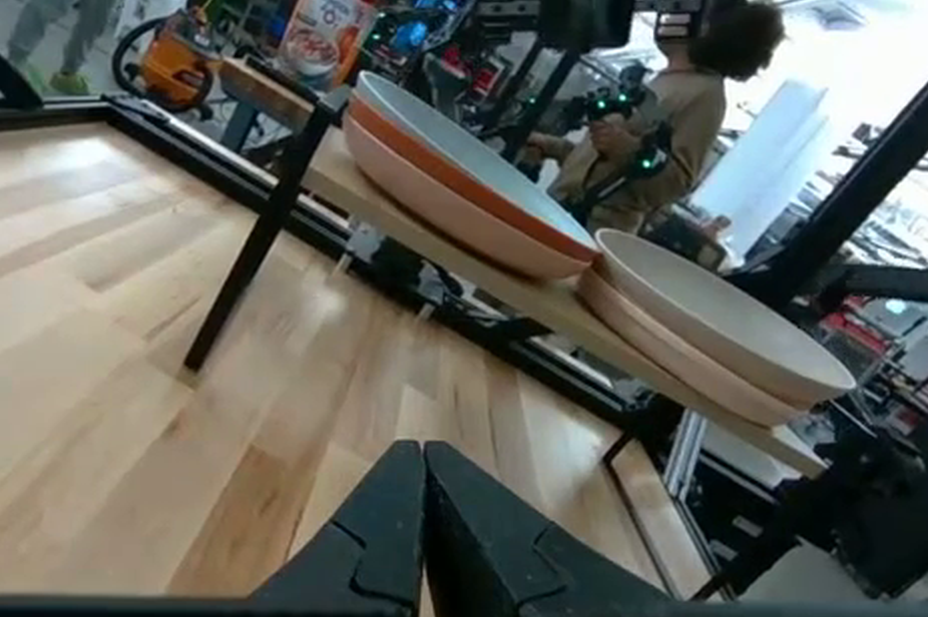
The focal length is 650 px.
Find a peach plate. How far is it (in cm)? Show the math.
Position in the image: (419, 193)
Endpoints: (347, 145), (564, 278)
Span in pixels = sqrt((564 - 347)^2 + (278 - 145)^2) = 255 px
Physical span: about 15.4 cm
Distance = focal length * physical span / span in pixels = 650 * 15.4 / 255 = 39.3 cm
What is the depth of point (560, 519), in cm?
50.7
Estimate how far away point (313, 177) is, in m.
0.359
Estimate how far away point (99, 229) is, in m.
0.500
